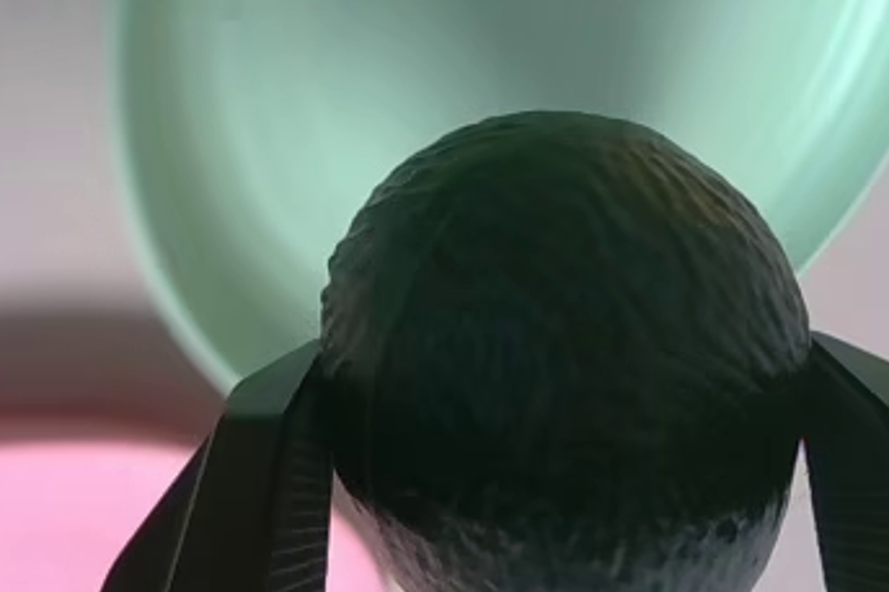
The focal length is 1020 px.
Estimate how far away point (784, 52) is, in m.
0.232
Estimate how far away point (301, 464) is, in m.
0.100
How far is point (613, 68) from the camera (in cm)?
20.9
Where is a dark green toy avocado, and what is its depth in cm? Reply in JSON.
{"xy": [564, 321], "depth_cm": 9.5}
